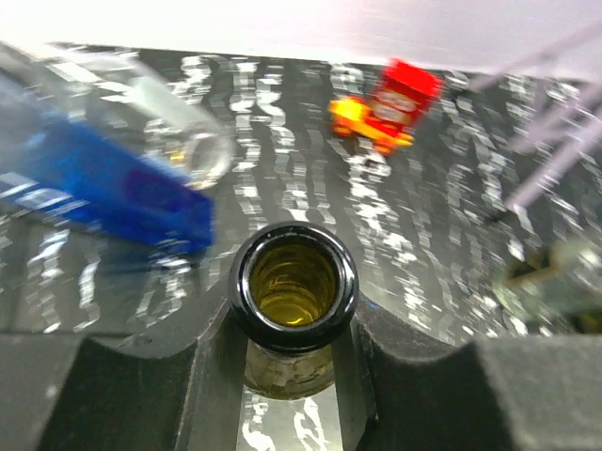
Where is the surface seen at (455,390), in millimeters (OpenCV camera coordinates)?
(18, 18, 40)

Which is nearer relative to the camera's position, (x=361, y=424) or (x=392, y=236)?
(x=361, y=424)

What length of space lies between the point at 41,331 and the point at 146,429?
404 millimetres

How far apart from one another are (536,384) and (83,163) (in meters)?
0.312

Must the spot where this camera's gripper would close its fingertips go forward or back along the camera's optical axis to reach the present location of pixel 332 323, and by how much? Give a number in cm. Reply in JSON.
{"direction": "back", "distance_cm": 5.1}

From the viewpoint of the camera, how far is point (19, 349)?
1.30 inches

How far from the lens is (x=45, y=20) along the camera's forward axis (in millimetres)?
491

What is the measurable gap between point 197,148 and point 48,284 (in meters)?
0.217

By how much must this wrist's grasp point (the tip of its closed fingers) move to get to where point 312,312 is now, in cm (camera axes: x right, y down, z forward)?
(1.0, 1.6, 0.2)

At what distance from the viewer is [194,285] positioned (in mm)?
421

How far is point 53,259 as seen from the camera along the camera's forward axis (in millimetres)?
399

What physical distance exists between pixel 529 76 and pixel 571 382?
0.858 meters

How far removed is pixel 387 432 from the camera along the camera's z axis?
6.4cm

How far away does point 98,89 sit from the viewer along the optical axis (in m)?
0.319

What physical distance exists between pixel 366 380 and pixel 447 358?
3.3 centimetres

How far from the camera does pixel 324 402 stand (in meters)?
0.402

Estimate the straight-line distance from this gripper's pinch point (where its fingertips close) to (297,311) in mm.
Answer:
18

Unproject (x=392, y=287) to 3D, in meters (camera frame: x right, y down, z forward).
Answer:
(0.127, 0.076, 0.472)

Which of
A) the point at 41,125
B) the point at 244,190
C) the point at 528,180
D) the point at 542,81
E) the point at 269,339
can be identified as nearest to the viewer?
the point at 269,339

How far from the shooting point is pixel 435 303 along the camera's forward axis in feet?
1.567

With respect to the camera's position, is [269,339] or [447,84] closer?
[269,339]

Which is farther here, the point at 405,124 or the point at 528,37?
the point at 528,37

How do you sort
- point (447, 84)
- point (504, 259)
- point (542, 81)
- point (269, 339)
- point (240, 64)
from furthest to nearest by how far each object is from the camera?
point (542, 81) > point (447, 84) > point (240, 64) > point (504, 259) > point (269, 339)

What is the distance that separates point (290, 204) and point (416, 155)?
224 millimetres

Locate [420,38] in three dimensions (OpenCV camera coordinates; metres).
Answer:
(0.208, -0.313, 0.599)

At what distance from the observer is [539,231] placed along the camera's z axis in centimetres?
56.1

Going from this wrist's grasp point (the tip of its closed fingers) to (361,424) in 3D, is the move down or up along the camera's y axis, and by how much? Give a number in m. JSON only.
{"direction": "down", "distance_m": 0.022}
